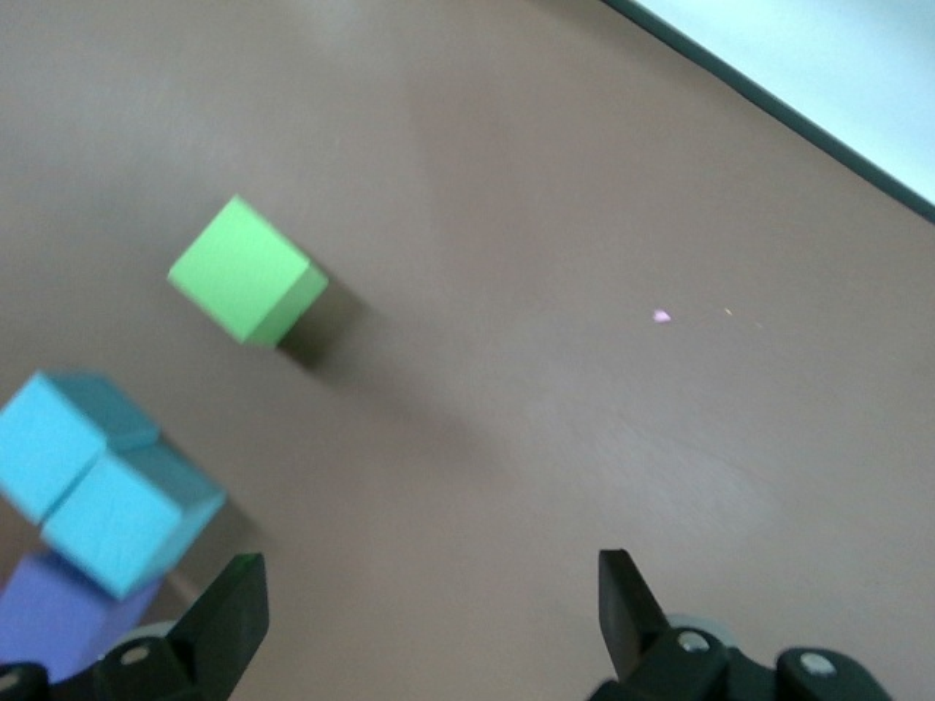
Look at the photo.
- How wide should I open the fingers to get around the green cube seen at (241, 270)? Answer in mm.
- Approx. 77 mm.
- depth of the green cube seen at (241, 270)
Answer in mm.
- Approx. 328 mm.
